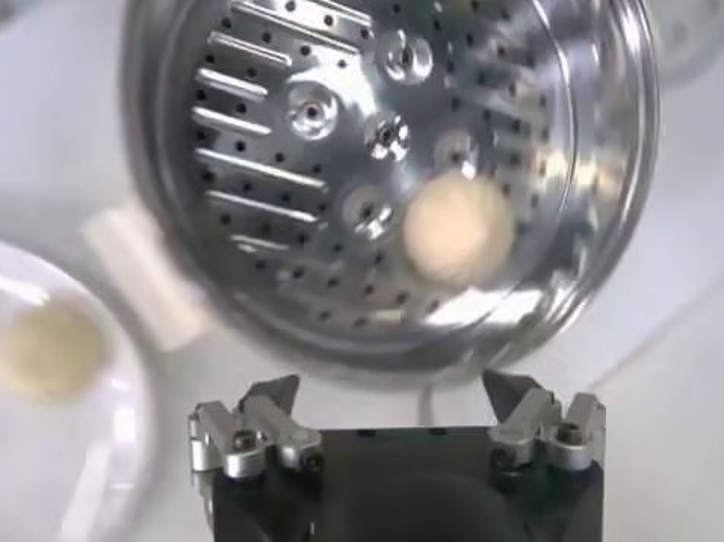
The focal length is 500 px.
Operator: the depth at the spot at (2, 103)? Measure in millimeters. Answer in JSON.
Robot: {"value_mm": 416}
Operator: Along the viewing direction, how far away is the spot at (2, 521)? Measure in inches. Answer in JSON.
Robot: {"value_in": 17.2}
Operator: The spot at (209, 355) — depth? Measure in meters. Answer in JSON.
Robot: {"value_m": 0.467}
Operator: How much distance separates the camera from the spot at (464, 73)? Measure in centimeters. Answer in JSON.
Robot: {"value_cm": 34.2}
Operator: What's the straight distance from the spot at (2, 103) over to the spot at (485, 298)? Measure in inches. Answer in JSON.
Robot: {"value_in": 16.4}
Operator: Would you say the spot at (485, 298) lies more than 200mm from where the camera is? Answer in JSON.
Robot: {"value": true}
